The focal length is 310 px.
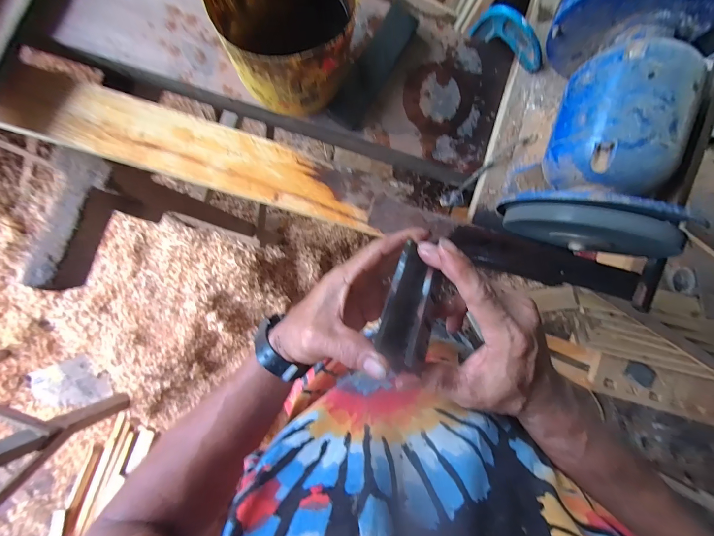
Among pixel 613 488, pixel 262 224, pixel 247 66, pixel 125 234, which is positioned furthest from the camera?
pixel 125 234

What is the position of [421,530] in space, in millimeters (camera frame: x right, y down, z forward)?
(37, 149, 175)

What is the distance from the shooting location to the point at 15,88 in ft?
1.460

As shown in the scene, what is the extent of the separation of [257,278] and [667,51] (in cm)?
107.6

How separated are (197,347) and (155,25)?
993mm

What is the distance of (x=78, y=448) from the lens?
1221 mm

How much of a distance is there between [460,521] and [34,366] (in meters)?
1.659

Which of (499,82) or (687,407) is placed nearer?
(499,82)

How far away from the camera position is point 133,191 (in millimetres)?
577

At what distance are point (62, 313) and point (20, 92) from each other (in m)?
0.936

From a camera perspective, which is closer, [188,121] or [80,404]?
[188,121]

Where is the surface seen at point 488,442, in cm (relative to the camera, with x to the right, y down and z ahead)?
(10.7, 14.2, 25.0)

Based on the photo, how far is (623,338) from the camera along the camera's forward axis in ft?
3.151

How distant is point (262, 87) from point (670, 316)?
1314 mm

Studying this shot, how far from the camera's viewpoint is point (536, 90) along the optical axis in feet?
1.681

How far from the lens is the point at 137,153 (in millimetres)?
493

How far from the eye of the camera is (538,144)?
1.552ft

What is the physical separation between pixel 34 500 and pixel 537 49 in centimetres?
216.8

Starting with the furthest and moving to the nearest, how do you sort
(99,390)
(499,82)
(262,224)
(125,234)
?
(99,390), (125,234), (262,224), (499,82)

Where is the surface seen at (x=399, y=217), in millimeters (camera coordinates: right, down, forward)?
(66, -79, 482)

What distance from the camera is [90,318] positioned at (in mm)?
1091

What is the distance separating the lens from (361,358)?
22.3 centimetres

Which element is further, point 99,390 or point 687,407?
point 99,390
